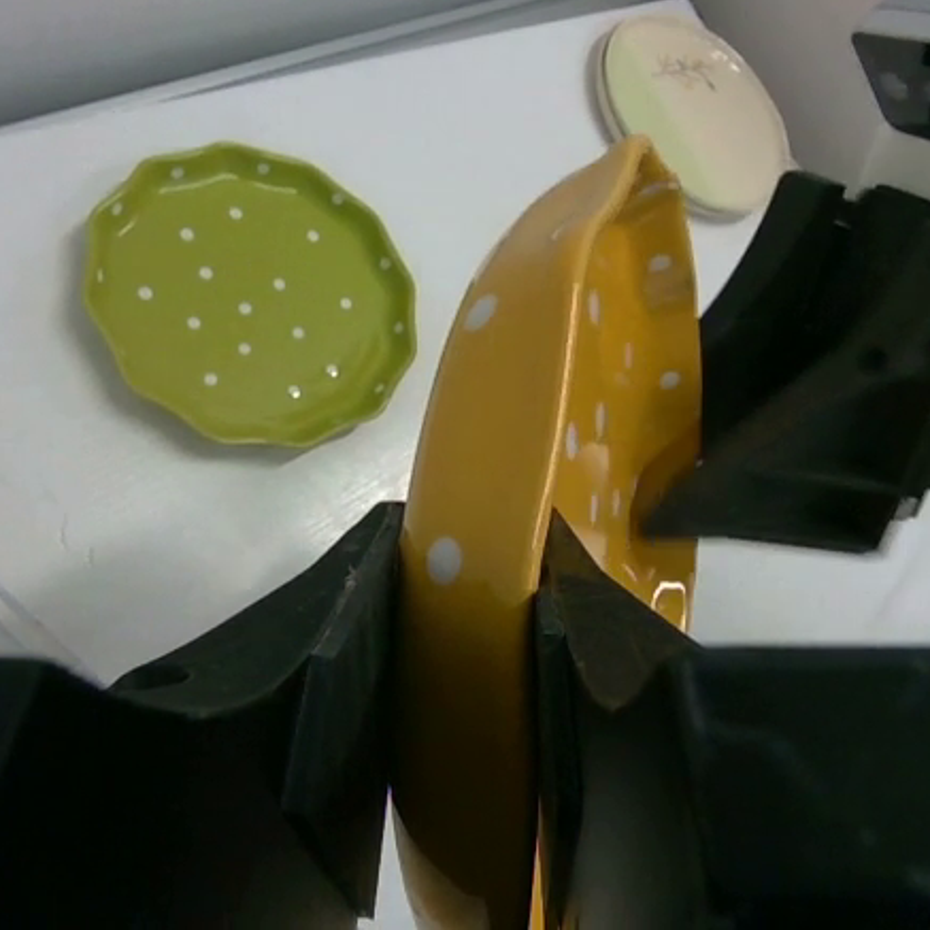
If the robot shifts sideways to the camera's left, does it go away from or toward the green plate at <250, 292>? toward
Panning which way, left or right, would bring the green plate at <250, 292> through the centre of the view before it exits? left
